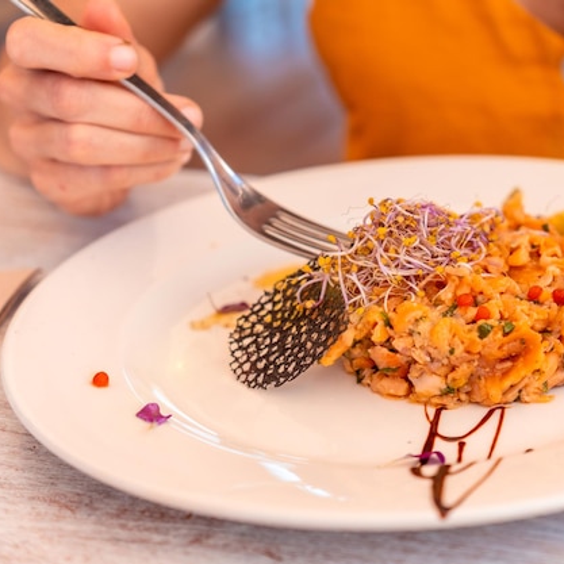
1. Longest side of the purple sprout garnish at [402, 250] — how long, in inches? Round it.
3 inches.
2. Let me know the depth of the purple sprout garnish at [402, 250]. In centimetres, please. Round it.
52 centimetres.
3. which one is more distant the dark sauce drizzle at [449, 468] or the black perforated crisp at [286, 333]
The black perforated crisp.
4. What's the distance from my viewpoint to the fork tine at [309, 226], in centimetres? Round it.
57 centimetres.
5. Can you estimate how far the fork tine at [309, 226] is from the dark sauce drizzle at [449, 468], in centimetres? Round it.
15 centimetres.
